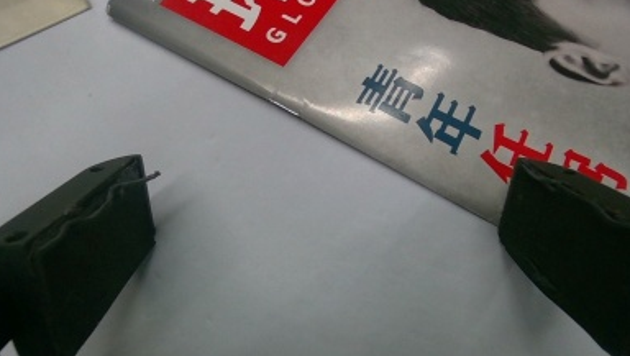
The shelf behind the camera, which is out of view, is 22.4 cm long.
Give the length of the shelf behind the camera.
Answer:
22.4 cm
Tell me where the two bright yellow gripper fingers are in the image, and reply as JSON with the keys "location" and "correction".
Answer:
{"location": "lower left and lower right", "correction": "The gripper fingers are dark, nearly black, not bright yellow."}
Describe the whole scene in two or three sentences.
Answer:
Two dark gripper fingers reach in from the lower left and lower right over a plain, pale surface. A glossy grey printed item with a red block, blue and red Chinese characters and part of a person's head lies at an angle across the top right. The corner of a beige object shows at the top left.
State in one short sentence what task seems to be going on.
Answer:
The open gripper may be about to pick up or move the printed item, though it isn't holding anything yet.
Is point x=115, y=186 nearer to the camera than point x=365, y=48, or the other way round?
Answer:
point x=115, y=186
What is the distance between the camera and the magazine seen at x=448, y=76? No need to be exact. Write numbers in words.
Answer:
four inches
